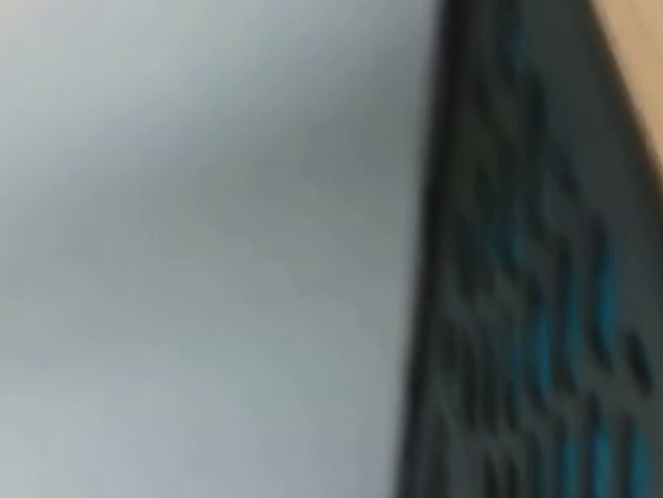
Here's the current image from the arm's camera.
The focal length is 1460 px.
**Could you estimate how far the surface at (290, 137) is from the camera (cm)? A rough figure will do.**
27 cm

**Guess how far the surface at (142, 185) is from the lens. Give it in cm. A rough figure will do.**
27 cm

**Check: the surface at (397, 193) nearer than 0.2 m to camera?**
no

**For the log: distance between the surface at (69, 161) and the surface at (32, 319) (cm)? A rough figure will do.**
5 cm

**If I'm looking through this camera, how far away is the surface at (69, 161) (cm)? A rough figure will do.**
26 cm

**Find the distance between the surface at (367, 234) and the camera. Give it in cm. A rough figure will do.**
31 cm

